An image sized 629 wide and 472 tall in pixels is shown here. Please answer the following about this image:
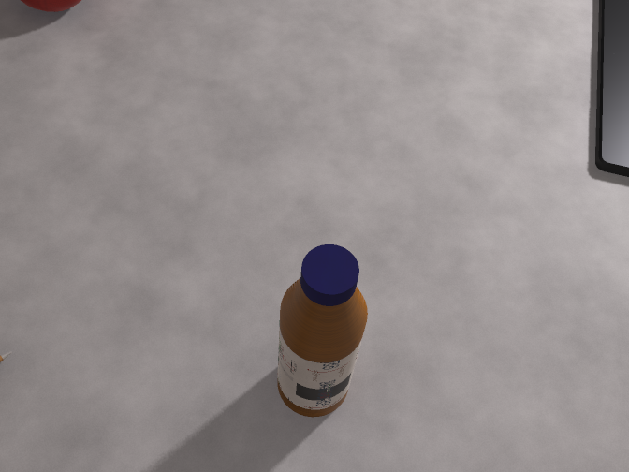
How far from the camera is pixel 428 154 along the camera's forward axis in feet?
2.028

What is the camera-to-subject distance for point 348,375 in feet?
1.460

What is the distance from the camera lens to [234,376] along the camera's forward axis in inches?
19.63

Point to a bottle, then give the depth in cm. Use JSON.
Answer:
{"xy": [320, 331], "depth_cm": 38.4}

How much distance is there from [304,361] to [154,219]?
0.706 feet

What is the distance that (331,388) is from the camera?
1.457 ft

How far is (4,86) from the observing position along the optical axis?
63.2 cm

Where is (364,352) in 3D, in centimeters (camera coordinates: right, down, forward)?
(3.6, 8.5, 51.4)

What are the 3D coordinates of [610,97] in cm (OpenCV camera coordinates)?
(27.7, -12.9, 65.4)

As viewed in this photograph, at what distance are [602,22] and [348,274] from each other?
19.83 inches

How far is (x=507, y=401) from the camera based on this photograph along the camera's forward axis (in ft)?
1.638

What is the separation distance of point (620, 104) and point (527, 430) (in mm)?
333

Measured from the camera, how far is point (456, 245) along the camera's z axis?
0.568 meters

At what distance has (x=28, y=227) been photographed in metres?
0.555
